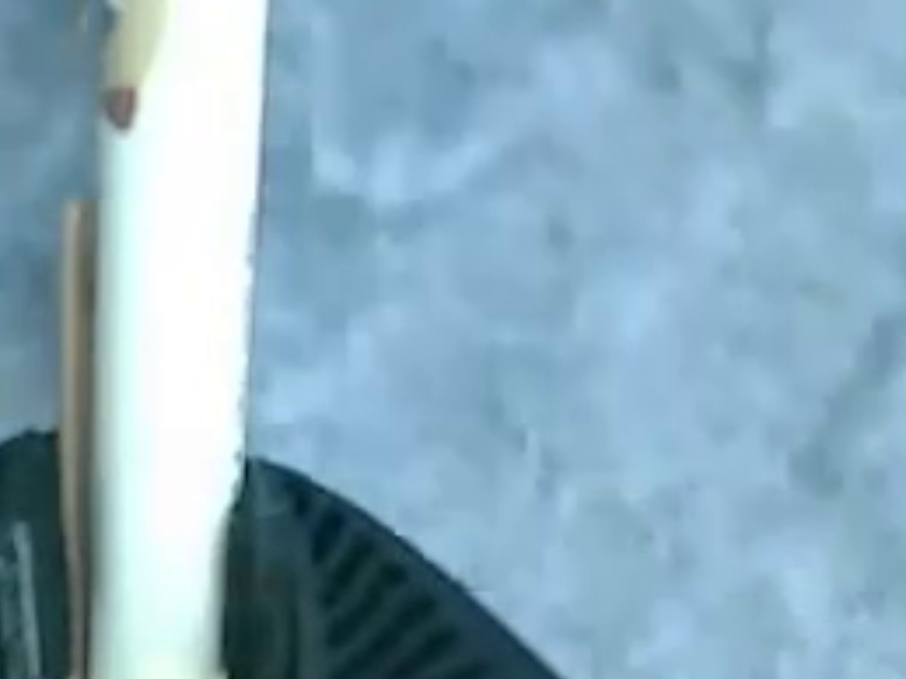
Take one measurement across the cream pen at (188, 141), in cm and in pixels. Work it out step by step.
Actual size ≈ 1.1 cm
Opposite edges: (100, 136), (261, 146)
Apparent size = √((261 - 100)² + (146 - 136)²) = 161 px
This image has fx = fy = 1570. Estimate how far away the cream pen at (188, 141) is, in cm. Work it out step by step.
Depth = focal length × actual size / apparent size = 1570 × 1.1 / 161 = 10.7 cm
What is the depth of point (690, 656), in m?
0.143
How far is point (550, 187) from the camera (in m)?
0.126
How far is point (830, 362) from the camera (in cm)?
13.1
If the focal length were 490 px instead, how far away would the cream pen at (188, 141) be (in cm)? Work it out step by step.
Depth = focal length × actual size / apparent size = 490 × 1.1 / 161 = 3.3 cm
